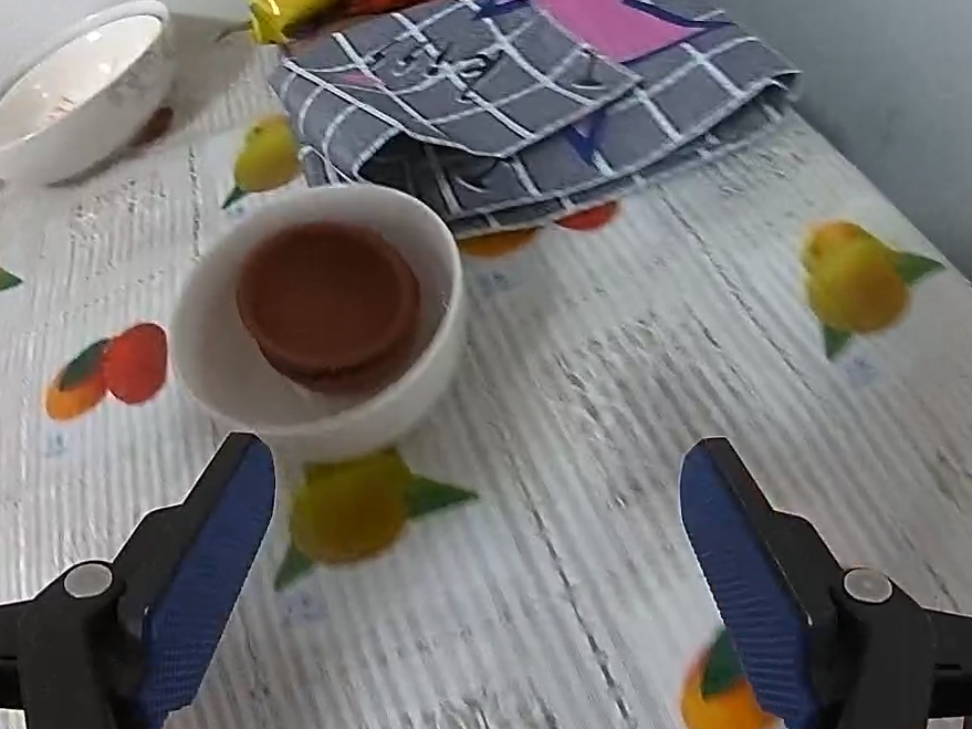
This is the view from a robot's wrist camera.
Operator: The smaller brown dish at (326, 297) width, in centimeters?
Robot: 7.3 cm
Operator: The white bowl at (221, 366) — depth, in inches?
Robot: 10.2 in
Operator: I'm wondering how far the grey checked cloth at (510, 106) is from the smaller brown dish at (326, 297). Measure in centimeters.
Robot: 15.6 cm
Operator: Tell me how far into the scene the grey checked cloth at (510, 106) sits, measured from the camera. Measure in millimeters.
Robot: 360 mm
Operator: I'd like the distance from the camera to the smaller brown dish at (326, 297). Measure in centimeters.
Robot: 26.7 cm
